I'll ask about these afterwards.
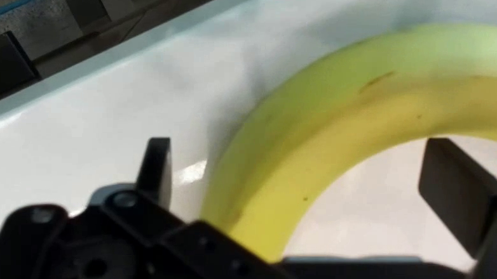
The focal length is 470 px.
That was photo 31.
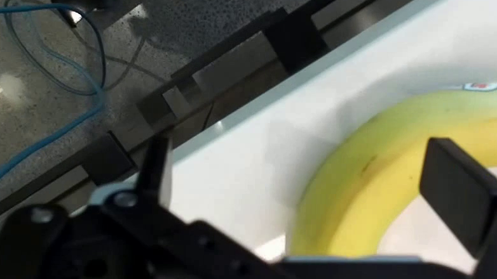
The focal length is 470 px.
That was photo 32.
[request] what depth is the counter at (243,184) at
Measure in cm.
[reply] 24.3
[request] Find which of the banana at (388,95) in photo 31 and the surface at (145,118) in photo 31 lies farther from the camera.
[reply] surface at (145,118) in photo 31
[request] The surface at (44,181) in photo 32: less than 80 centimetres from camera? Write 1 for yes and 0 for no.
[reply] 1
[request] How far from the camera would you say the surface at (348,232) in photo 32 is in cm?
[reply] 21.2
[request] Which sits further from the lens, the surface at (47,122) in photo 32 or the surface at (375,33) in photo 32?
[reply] surface at (47,122) in photo 32
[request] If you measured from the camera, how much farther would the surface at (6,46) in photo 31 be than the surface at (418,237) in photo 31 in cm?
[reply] 6.5
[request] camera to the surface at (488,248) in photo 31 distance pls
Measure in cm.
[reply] 9.7
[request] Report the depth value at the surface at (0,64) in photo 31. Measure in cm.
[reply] 29.0
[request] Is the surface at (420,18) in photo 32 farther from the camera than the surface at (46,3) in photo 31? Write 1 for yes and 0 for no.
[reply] 0
